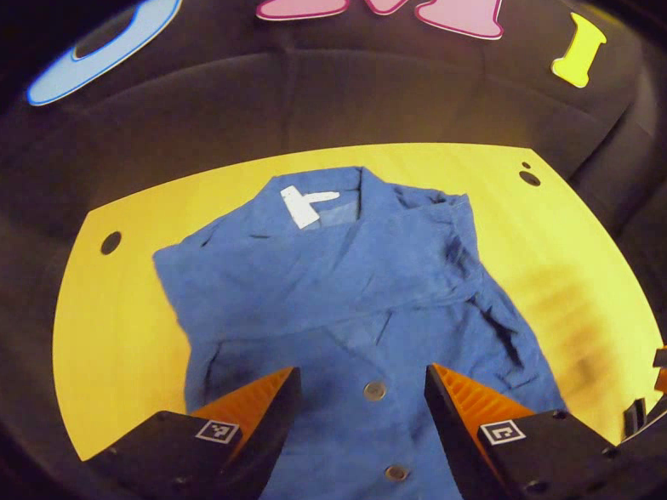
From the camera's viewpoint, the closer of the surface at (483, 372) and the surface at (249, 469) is the surface at (249, 469).
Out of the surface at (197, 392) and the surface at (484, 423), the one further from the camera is the surface at (197, 392).
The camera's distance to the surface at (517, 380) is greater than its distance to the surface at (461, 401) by 103mm.
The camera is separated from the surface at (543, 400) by 177mm.
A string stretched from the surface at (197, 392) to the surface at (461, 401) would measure 225mm.
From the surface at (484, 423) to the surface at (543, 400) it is 218mm.
